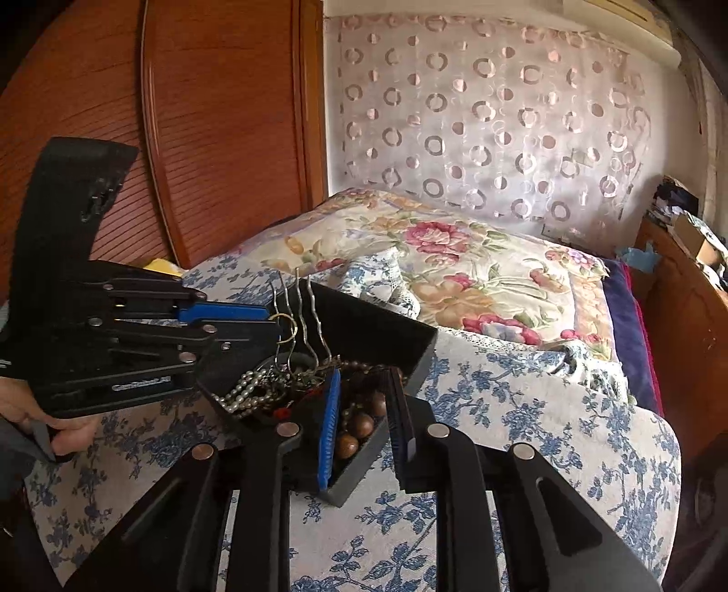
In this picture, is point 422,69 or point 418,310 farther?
point 422,69

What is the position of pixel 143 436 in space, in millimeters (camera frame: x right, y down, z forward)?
(-192, 113, 170)

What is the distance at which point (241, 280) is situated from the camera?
34.7 centimetres

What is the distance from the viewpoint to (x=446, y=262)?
2.978 ft

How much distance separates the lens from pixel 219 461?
65 millimetres

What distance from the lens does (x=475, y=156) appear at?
5.197 feet

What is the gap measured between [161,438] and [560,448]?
324 millimetres

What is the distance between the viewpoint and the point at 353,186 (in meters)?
2.153

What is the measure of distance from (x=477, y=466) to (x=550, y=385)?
201 millimetres

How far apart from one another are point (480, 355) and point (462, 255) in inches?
31.20

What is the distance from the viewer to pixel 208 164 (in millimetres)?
779

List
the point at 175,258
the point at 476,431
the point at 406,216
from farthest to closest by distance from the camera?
1. the point at 406,216
2. the point at 175,258
3. the point at 476,431

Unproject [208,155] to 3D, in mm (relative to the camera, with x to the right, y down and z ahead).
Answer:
(-535, -526, 763)

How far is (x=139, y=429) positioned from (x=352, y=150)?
224.7cm

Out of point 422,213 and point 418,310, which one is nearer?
point 418,310

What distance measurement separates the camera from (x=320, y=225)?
1044mm

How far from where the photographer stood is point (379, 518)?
0.454 feet

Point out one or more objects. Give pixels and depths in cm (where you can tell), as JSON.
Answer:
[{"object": "black box", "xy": [410, 360]}, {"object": "blue floral cover", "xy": [523, 433], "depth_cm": 17.4}, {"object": "wavy hairpins", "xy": [300, 319], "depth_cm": 21.8}, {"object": "brown wooden beads", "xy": [360, 428], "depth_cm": 13.0}]
